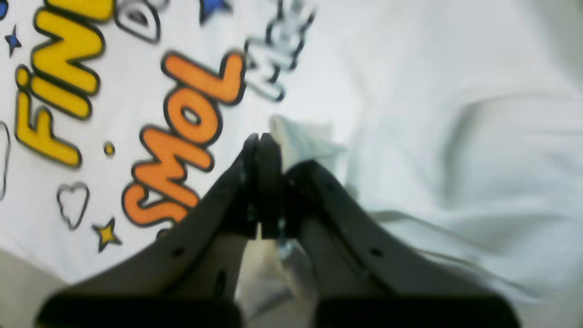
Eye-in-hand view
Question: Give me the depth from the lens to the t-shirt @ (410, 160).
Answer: 15.2 cm

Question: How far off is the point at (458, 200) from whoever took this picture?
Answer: 14.2 cm

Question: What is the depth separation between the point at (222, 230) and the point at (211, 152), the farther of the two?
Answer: 10.1 cm

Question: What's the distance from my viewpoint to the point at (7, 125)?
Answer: 19.0 cm

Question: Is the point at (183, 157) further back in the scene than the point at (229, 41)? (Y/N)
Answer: Y

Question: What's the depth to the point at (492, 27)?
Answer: 13.1 cm

